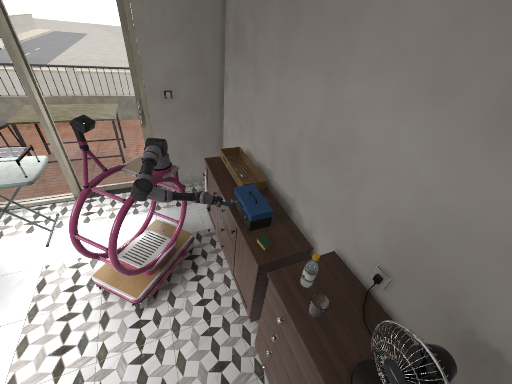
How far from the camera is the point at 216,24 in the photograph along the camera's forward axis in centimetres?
239.6

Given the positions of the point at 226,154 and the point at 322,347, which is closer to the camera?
the point at 322,347

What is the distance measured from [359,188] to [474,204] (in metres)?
0.455

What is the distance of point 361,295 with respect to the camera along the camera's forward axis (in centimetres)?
116.2

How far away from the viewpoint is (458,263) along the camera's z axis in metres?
0.803

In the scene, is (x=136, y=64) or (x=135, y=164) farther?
(x=136, y=64)

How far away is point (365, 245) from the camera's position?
1172 mm

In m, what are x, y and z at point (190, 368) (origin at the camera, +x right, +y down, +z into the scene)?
(-0.460, 1.239, 1.626)

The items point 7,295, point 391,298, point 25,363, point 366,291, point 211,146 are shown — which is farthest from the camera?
point 211,146

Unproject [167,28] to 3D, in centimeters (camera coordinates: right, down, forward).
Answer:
(-86.3, -159.3, 225.7)

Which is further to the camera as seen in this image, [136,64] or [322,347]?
[136,64]

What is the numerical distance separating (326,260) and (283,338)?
0.464m

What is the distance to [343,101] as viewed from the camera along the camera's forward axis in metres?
1.151

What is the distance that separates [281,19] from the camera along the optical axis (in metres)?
1.512

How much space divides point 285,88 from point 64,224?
2.713 metres

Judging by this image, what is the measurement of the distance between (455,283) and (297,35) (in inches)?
57.52

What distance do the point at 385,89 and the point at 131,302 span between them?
216.6cm

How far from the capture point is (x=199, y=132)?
9.827 feet

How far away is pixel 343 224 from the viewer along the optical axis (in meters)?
1.293

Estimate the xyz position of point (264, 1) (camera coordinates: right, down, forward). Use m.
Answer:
(0.061, -1.369, 1.664)

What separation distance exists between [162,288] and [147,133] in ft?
6.019

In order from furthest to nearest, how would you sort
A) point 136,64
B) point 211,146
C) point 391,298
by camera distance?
point 211,146 → point 136,64 → point 391,298

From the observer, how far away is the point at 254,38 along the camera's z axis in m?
1.892
